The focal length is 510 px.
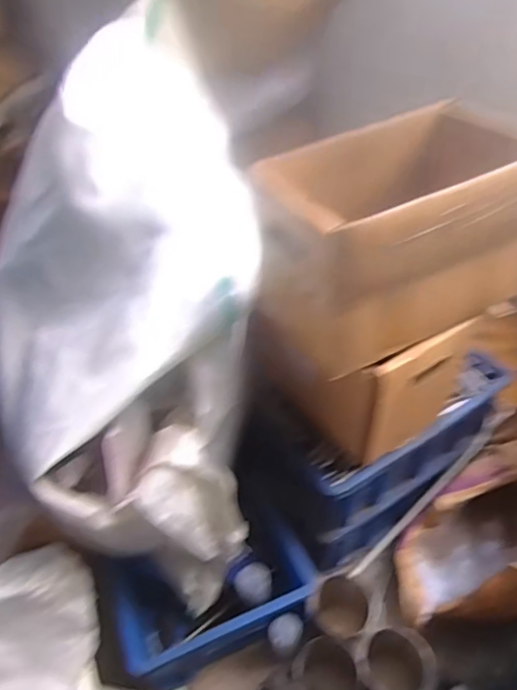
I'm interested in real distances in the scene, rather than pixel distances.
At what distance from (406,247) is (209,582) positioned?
25.03 inches

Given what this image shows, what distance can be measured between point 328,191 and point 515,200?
7.93 inches

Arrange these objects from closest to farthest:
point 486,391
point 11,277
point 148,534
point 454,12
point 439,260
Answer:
1. point 439,260
2. point 148,534
3. point 11,277
4. point 486,391
5. point 454,12

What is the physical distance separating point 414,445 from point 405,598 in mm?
251

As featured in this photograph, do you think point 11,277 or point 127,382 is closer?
point 127,382

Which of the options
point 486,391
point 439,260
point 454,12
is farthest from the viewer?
point 454,12

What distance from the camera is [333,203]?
2.069ft

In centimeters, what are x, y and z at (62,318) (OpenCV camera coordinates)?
(-27.7, -3.6, 71.7)

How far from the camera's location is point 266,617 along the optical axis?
0.75 m

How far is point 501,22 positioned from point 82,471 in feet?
3.63

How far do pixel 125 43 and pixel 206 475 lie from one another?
2.110 ft

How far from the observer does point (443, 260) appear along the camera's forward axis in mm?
554

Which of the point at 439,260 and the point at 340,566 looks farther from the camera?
the point at 340,566

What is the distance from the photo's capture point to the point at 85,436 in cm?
56.4

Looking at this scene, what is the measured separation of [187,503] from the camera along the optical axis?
649 millimetres

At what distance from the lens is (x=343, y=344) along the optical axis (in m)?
0.58

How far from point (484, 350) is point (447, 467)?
0.27m

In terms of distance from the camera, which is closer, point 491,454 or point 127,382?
point 127,382

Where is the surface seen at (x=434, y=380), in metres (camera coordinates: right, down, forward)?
(0.247, 0.052, 0.715)

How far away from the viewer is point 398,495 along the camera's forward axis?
885 mm

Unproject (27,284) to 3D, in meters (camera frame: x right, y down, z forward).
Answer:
(-0.339, -0.086, 0.748)

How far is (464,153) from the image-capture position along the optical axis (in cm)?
75.1

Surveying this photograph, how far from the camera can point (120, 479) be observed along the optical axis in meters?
0.61
